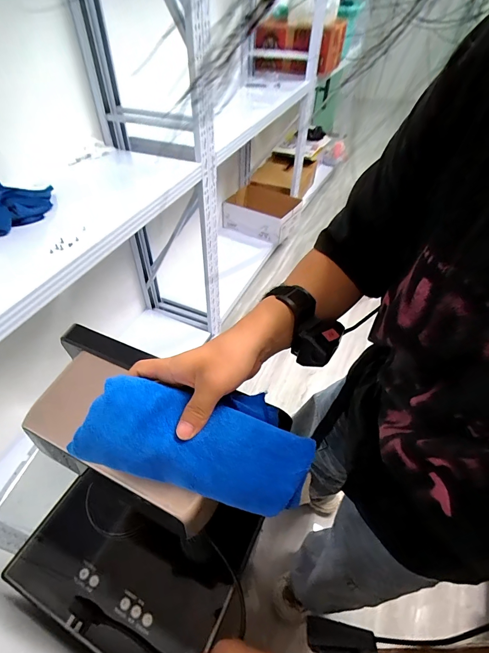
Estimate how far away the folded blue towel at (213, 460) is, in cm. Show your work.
Opposite edges: (91, 403), (309, 470)
True size ≈ 20.8 cm
Apparent size = √((309 − 91)² + (470 − 403)²) = 228 px
Focal length ≈ 330 px
Depth = focal length × true size / apparent size = 330 × 20.8 / 228 = 30.1 cm
